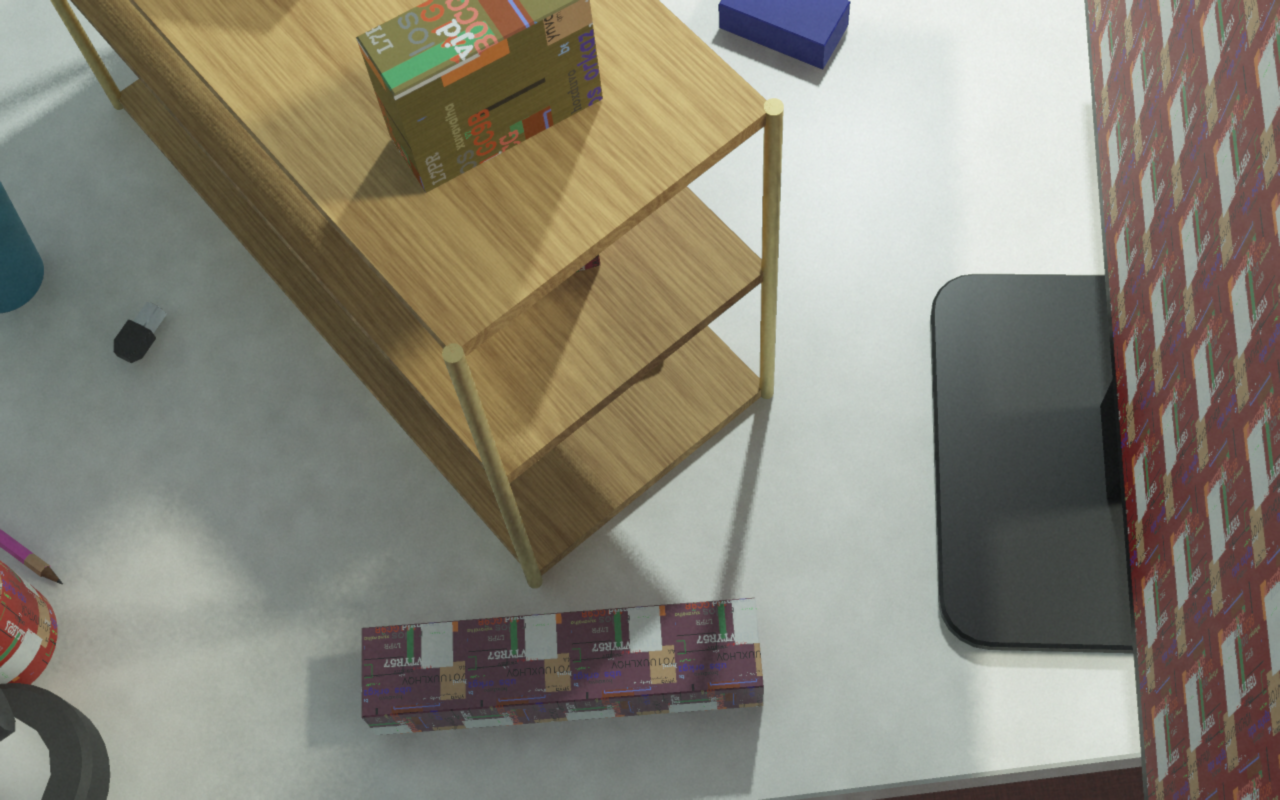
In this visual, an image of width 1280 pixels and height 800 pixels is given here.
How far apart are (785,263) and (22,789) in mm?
499

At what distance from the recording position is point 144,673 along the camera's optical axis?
93.3 cm

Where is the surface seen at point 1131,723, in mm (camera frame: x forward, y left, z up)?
(893, -253, -166)

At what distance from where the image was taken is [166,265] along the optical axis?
1.035 metres

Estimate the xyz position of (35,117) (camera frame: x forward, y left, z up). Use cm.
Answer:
(108.3, 37.7, 17.6)

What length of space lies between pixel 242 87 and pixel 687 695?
36.9 cm

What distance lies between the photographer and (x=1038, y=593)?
0.913 m

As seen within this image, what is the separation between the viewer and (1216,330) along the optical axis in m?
0.676

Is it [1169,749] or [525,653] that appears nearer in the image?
[1169,749]

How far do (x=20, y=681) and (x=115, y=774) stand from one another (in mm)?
71

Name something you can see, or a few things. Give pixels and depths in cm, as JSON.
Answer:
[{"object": "box", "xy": [479, 77], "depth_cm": 66.3}, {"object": "plug", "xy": [138, 333], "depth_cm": 100.5}]

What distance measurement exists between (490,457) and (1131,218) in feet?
1.080

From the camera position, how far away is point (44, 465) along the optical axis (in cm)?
98.7

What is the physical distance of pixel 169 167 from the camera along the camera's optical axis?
3.487 feet

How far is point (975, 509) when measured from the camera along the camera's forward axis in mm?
934

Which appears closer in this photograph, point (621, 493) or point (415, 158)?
point (415, 158)

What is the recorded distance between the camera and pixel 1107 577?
0.915 m

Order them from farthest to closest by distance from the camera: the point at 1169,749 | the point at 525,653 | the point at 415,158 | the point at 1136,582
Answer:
the point at 525,653 → the point at 1136,582 → the point at 1169,749 → the point at 415,158
